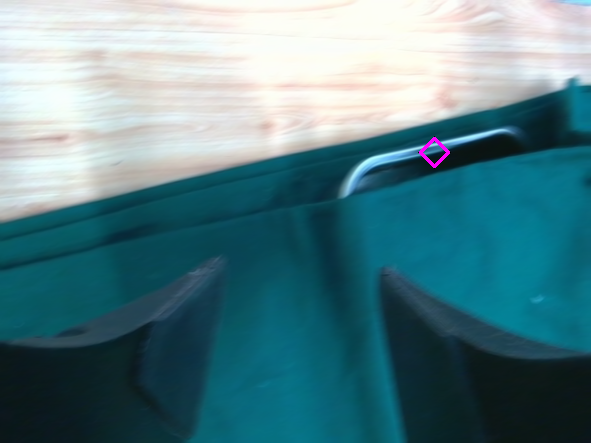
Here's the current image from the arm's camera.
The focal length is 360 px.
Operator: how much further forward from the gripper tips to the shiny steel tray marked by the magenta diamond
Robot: About 4.7 in, forward only.
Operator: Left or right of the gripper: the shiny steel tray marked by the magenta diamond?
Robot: Right, as far as I can tell.
